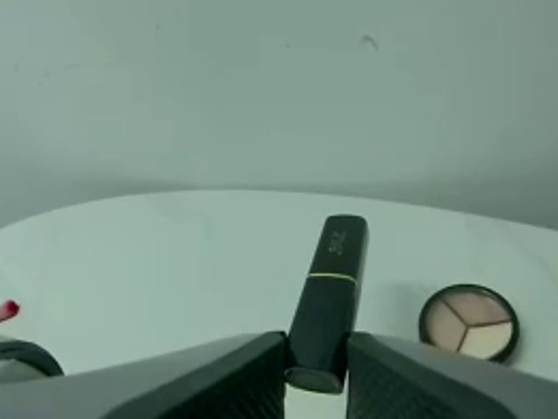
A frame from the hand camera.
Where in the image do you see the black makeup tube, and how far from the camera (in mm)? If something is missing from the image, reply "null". 328,289, 116 mm
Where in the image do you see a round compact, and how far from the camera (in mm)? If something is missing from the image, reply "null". 471,323, 145 mm
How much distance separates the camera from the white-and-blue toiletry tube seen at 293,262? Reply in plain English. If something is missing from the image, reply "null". null
